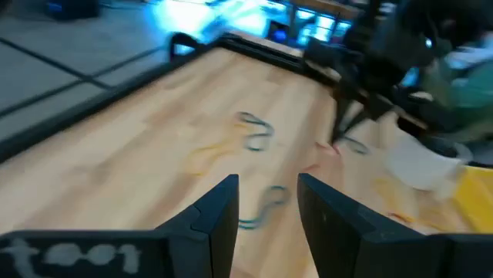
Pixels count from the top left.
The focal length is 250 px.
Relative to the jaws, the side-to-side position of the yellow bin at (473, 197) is 33.6 centimeters right.
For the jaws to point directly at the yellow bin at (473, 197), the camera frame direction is down.
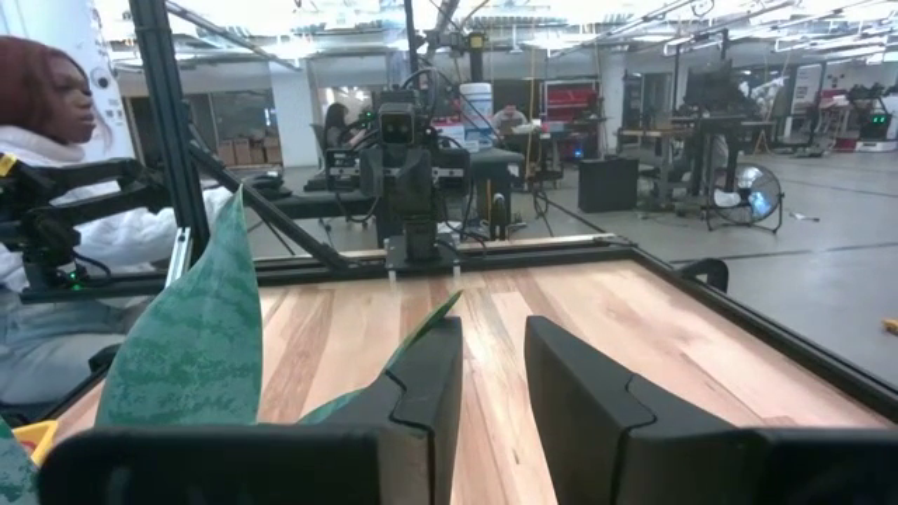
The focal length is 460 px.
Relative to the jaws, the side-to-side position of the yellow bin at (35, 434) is 30.2 centimeters left.
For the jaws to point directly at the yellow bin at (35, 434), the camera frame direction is down.
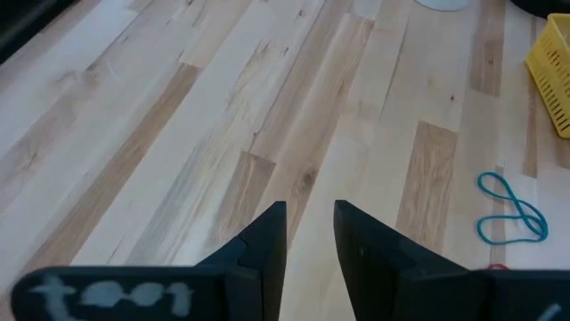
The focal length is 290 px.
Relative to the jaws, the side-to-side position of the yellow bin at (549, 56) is 30.3 centimeters right.
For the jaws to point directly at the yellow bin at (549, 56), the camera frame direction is up.
